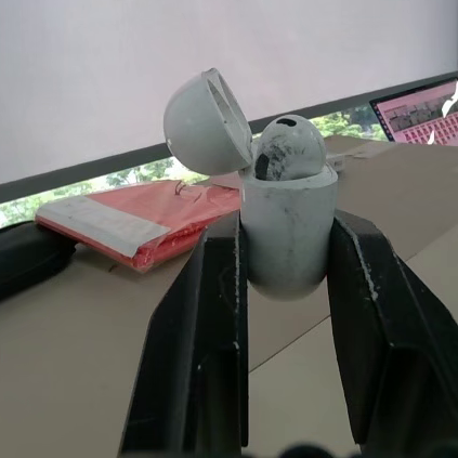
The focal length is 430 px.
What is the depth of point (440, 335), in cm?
6.1
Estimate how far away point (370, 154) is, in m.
0.664
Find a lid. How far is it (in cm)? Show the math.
Pixel: (208, 133)
Edges: (182, 86), (227, 172)
Apparent size = √((227 - 182)² + (172 - 86)²) = 97 px
Real size ≈ 1.9 cm
Distance from the camera = focal length · real size / apparent size = 430 · 1.9 / 97 = 8.4 cm
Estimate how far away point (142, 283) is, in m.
0.375
